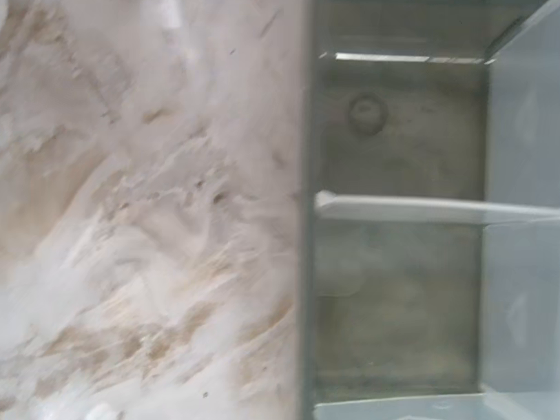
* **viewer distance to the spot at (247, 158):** 0.188 m
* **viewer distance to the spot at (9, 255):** 0.183 m
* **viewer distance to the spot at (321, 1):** 0.194 m
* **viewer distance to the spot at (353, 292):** 0.184 m
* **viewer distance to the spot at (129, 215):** 0.185 m
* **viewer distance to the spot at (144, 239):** 0.184 m
